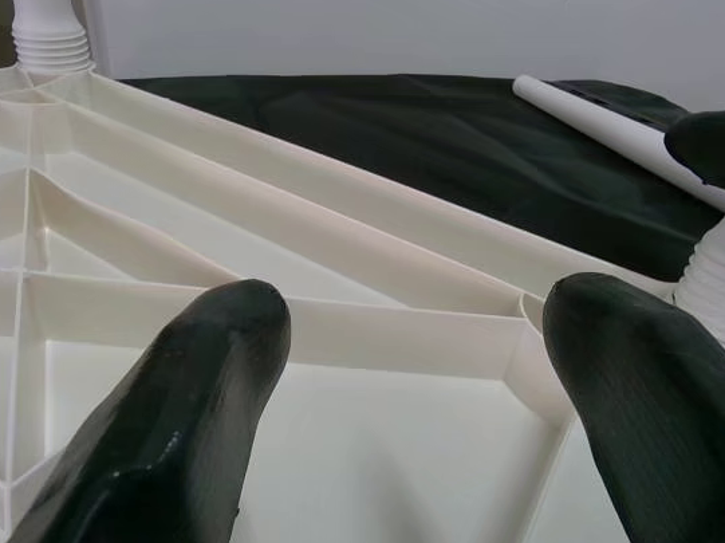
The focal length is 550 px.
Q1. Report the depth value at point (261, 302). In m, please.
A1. Around 0.091 metres

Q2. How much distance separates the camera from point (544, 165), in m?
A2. Around 0.424 metres

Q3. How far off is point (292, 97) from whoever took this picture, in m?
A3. Around 0.482 metres

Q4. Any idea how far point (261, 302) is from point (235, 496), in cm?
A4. Around 3.0 centimetres

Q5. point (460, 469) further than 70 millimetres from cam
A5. Yes

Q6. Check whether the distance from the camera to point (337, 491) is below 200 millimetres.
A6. Yes

